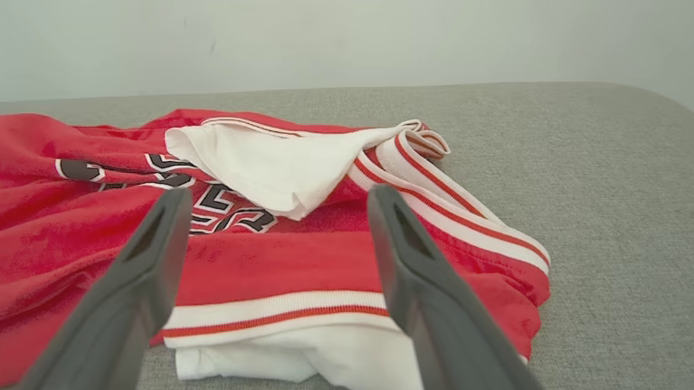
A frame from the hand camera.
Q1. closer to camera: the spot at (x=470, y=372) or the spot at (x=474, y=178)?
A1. The spot at (x=470, y=372).

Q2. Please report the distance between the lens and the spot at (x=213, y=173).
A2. Roughly 253 millimeters.

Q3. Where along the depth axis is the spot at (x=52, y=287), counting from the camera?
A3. Roughly 191 millimeters.

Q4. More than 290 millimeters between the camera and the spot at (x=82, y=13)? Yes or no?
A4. Yes.

